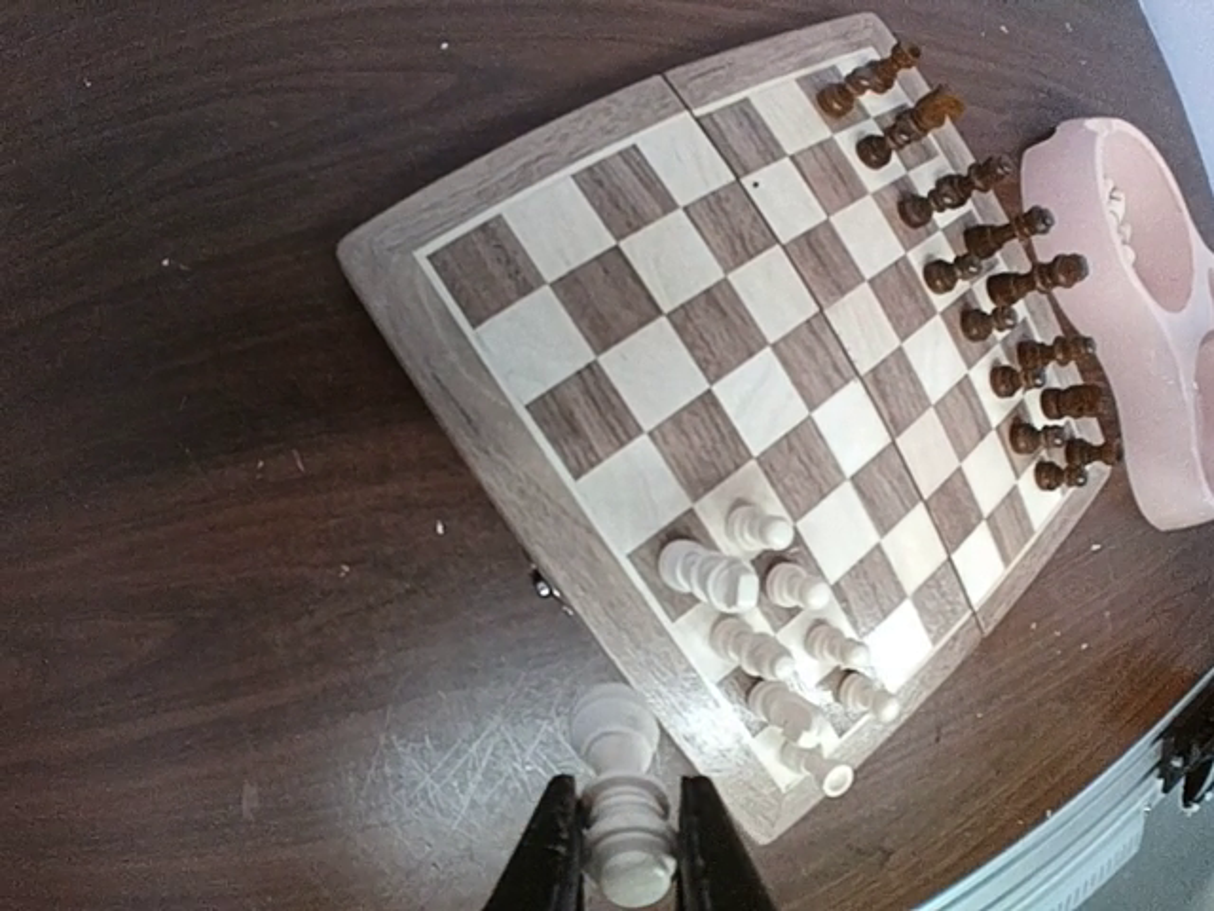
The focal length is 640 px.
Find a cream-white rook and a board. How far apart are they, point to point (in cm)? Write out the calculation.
Cream-white rook: pixel (723, 579), depth ~ 21.5 cm
Board: pixel (664, 317), depth ~ 22.2 cm
Difference in the image plane ~ 9.3 cm
Depth difference = 22.2 - 21.5 = 0.7 cm
Total distance = sqrt(difference in the image plane**2 + depth difference**2) = sqrt(9.3**2 + 0.7**2) = 9.3 cm
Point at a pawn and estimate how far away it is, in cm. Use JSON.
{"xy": [862, 693], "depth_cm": 23.5}
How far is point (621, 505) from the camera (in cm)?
21.8
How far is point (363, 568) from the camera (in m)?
0.218
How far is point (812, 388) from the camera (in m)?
0.238
